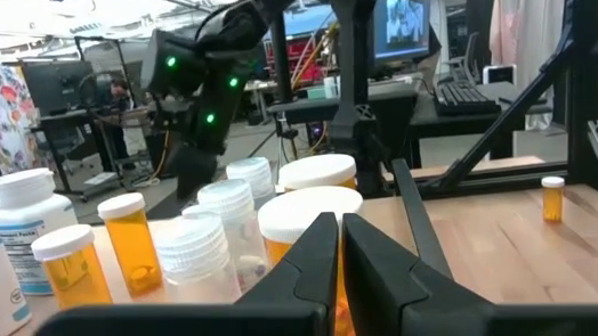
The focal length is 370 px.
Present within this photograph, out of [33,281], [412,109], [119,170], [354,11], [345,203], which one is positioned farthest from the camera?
[119,170]

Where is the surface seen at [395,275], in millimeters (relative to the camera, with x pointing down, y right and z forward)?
(20, 18, 68)

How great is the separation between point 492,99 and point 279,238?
0.98 m

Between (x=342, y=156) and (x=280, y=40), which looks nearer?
(x=342, y=156)

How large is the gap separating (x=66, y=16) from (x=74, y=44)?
0.34 metres

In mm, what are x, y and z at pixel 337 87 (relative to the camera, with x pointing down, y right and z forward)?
(-244, 116, 1109)

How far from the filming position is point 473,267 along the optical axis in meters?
0.44

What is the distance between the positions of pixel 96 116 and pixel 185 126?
3.88m

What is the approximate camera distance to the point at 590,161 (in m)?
0.58

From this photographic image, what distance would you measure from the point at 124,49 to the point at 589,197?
17.091 feet

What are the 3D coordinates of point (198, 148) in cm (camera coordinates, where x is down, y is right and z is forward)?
(-2.5, -12.8, 47.3)

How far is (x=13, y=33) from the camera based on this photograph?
434.0 centimetres

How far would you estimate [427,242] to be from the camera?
17.8cm

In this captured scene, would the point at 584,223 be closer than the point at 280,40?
Yes

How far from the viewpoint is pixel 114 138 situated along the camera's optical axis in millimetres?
4110

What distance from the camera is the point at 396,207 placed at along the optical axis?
11.76 inches

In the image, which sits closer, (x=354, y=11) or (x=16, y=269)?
(x=16, y=269)

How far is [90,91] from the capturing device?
383.8 cm

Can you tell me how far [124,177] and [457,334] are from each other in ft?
14.98

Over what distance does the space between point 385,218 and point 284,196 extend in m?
0.14

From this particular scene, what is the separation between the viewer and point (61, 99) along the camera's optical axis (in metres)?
3.65

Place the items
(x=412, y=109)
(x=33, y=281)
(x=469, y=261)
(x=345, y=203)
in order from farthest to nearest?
1. (x=412, y=109)
2. (x=469, y=261)
3. (x=33, y=281)
4. (x=345, y=203)

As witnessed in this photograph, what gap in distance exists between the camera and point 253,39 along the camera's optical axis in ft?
1.55
